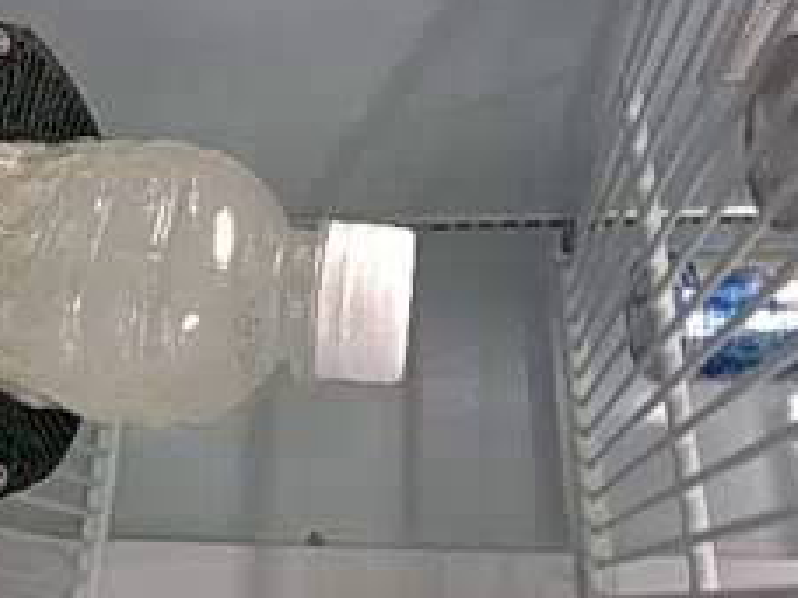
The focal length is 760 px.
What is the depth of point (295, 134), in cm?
39.5
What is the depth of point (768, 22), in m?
0.308
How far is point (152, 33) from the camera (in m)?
0.327
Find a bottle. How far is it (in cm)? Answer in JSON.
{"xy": [180, 278], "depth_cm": 12.8}
